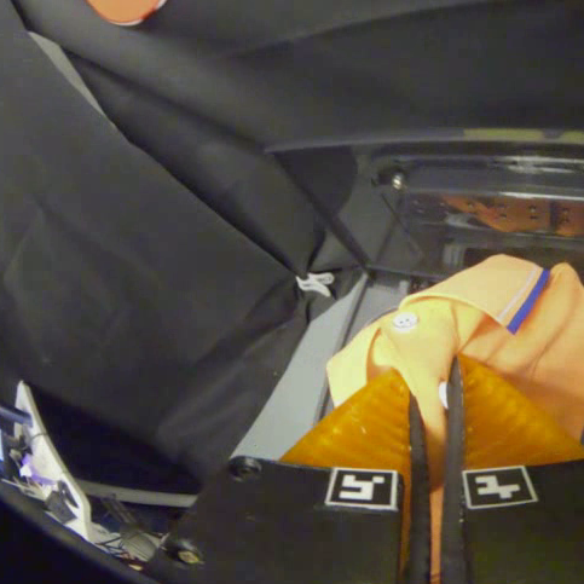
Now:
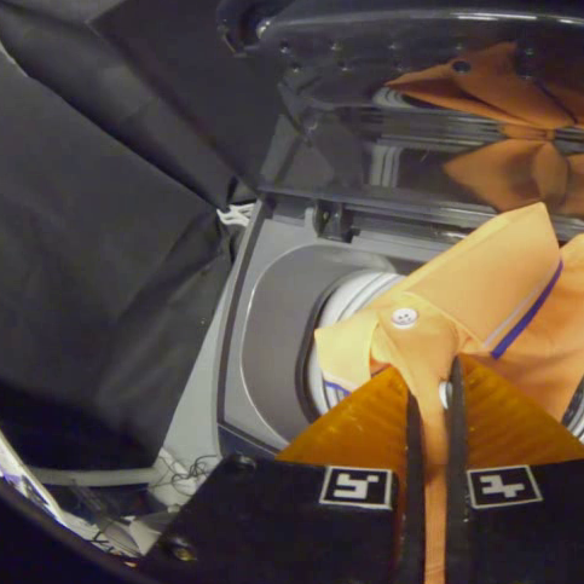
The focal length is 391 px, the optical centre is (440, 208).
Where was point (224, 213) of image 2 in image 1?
[302, 280]
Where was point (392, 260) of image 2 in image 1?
hidden
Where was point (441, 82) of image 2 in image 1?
[490, 211]
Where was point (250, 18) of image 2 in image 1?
[387, 171]
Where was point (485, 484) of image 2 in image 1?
on the gripper
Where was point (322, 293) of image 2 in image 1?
hidden
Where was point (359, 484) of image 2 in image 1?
on the gripper
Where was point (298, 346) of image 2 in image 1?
hidden
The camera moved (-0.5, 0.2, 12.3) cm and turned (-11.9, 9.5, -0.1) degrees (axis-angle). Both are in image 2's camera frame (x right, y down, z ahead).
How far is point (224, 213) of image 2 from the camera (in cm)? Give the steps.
Match in image 1: (302, 280)
Lens distortion: too large to triangulate
Depth by eye ≈ 107.7 cm
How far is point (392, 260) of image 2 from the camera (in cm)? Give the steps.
Match in image 1: hidden, so can't triangulate
Depth by eye ≈ 28.4 cm
